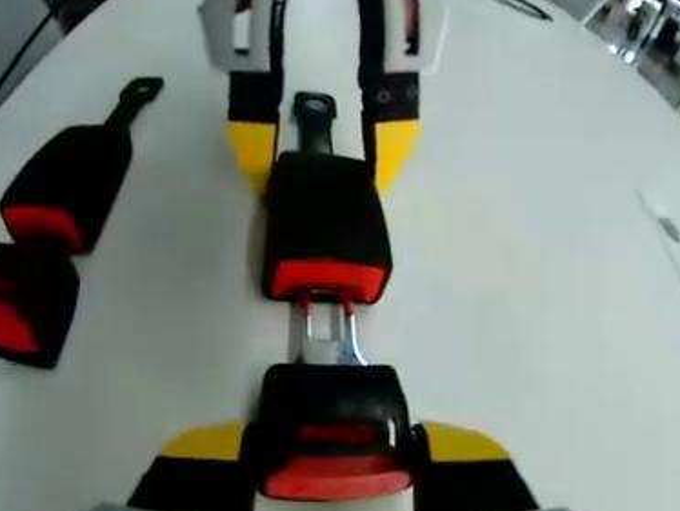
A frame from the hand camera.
Prompt: Compare the spot at x=335, y=10 with the spot at x=253, y=62: which one is closer to the camera?
Response: the spot at x=253, y=62

Prompt: The spot at x=530, y=264 — depth, in centimeters?
Response: 20.6 cm

Prompt: Find the distance between the spot at x=560, y=0 and the camera. Measure in centimeters.
Response: 103.4 cm

Prompt: Which is closer to where the photo was taken from, the spot at x=231, y=168 or the spot at x=513, y=131?
Response: the spot at x=231, y=168

